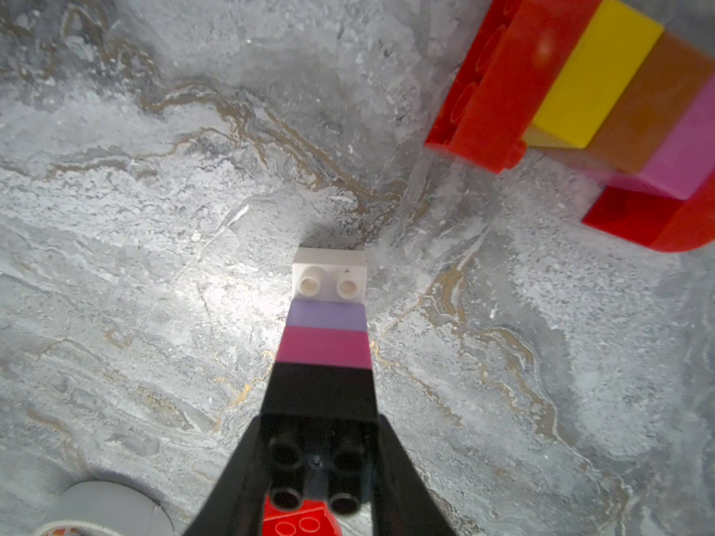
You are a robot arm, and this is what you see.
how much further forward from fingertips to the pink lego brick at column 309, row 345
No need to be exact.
0.02 metres.
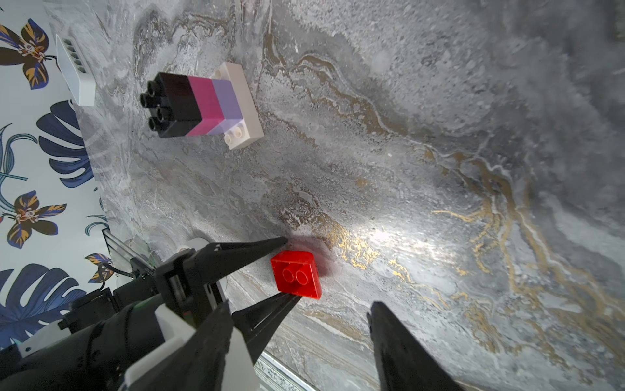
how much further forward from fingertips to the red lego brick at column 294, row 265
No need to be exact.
0.09 metres.
